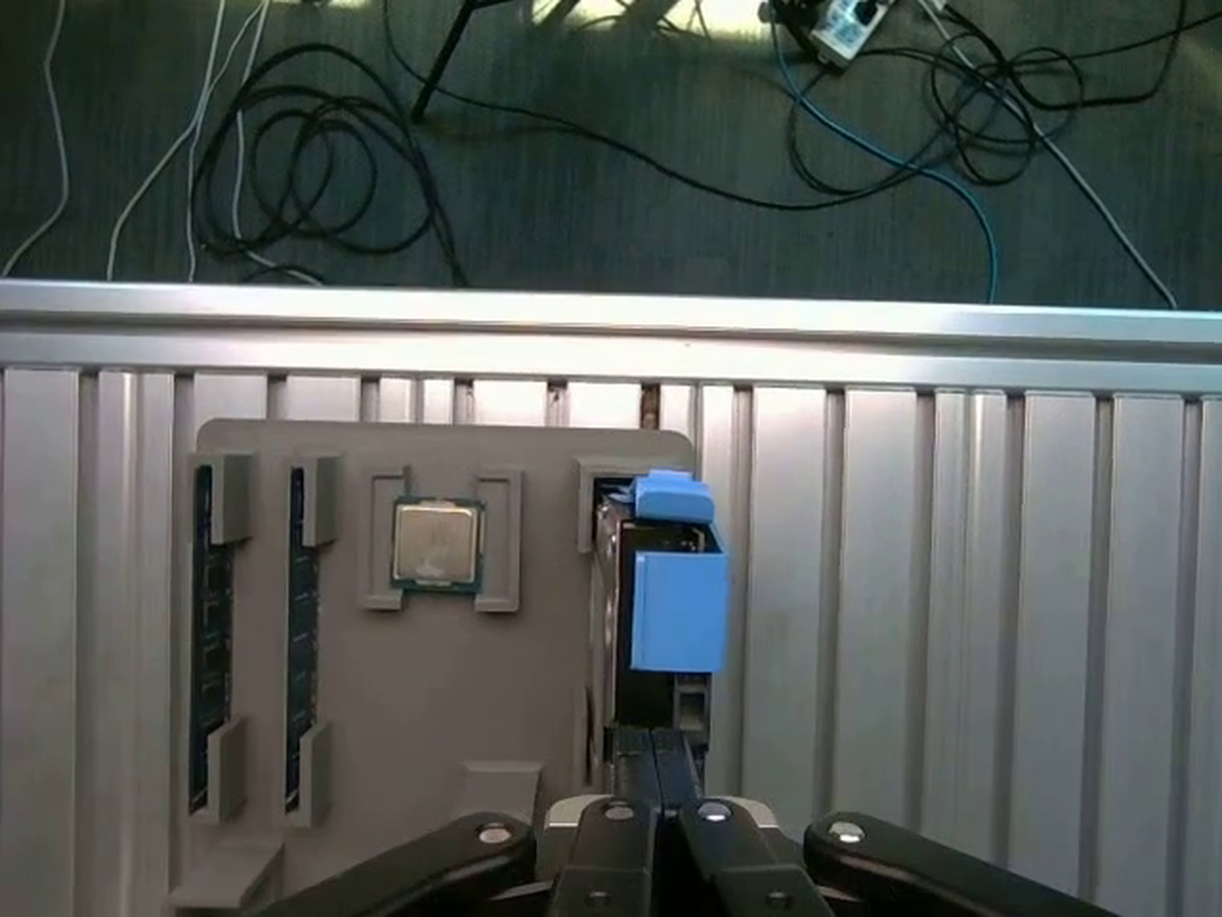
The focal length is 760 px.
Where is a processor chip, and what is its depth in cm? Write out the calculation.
Pixel: (434, 558)
Opposite edges: (435, 589), (438, 499)
Size in the image = √((438 − 435)² + (589 − 499)²) = 90 px
Actual size ≈ 3.6 cm
Depth = focal length × actual size / size in the image = 760 × 3.6 / 90 = 30.4 cm
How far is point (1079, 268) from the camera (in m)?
1.174
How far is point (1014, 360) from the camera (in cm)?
32.5
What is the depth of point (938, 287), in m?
1.170
